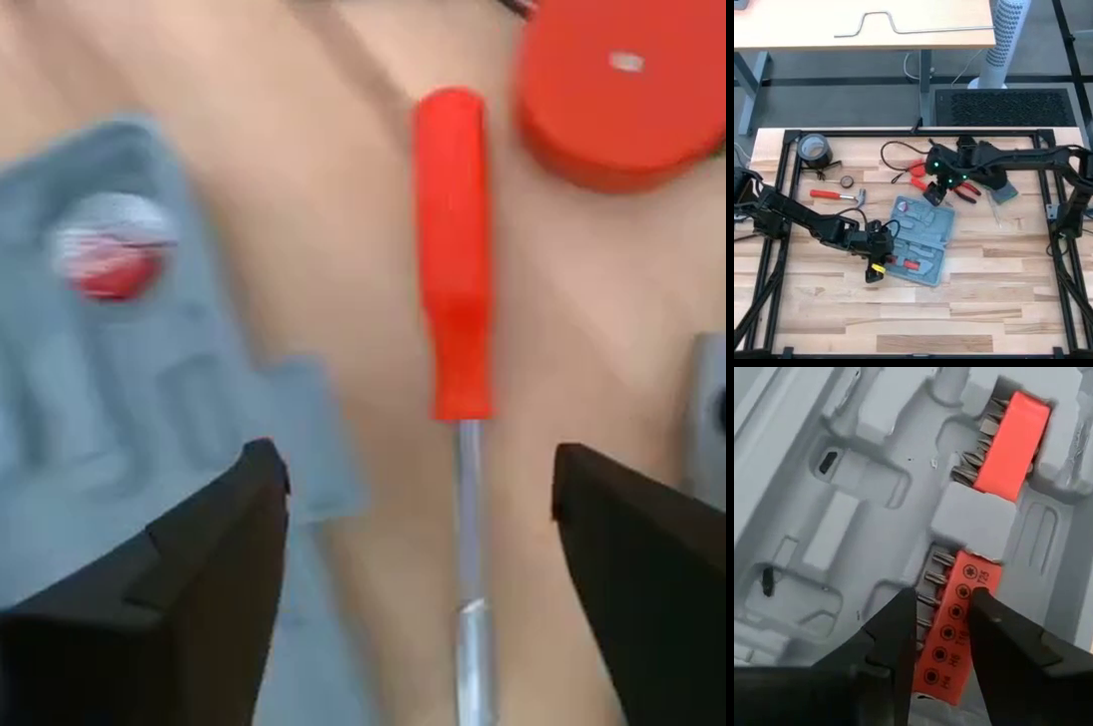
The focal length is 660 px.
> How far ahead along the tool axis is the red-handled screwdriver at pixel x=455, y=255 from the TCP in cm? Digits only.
7.5
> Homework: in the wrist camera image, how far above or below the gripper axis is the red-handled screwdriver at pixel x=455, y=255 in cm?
up 2.2
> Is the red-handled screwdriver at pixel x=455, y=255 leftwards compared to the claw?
No
